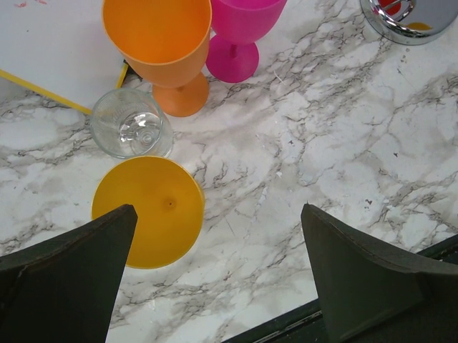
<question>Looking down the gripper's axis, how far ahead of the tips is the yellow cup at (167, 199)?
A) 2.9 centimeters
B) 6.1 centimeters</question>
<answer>B)</answer>
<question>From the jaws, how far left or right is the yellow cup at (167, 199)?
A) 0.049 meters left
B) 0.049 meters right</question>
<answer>A)</answer>
